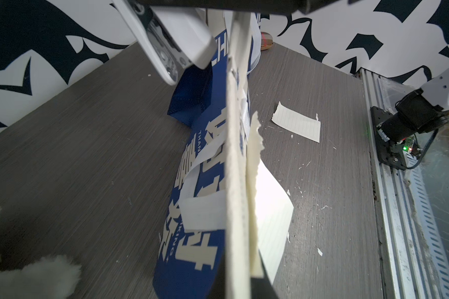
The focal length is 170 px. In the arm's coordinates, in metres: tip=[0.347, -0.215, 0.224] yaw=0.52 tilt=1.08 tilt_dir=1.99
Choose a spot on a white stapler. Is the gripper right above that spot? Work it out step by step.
White stapler: pixel (171, 46)
Where the gripper would land: (237, 237)
Error right in the image ≈ -0.049 m
Error up in the image ≈ 0.095 m
Image right, in the arm's axes = (cos(yaw), sin(yaw)) = (cos(0.52), sin(0.52)) = (0.868, 0.497)
Image up, in the arm's axes = (-sin(yaw), cos(yaw)) = (-0.497, 0.868)
Move = error right * image right + error up * image up = -0.049 * (0.868, 0.497) + 0.095 * (-0.497, 0.868) = (-0.090, 0.058) m
Goal = tip + move = (0.347, -0.215) + (-0.090, 0.058) = (0.257, -0.157) m
Length of the move = sqrt((-0.090)^2 + 0.058^2) = 0.107 m
Lined up (within 0.02 m)? 0.107 >= 0.02, so no
